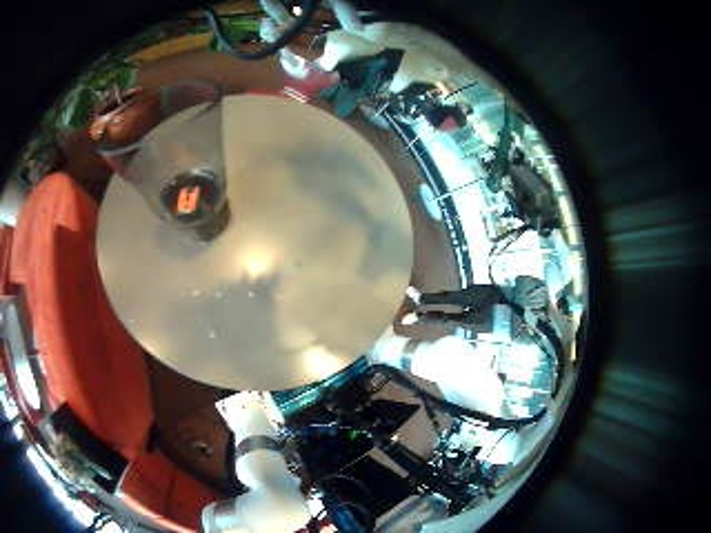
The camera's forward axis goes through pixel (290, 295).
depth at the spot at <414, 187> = 171.6 cm
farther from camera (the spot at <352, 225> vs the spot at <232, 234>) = the spot at <352, 225>
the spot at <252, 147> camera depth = 31.7 cm
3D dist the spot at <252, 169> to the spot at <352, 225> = 28.0 cm
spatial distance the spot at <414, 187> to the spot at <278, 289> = 271.6 cm
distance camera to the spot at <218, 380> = 30.0 cm
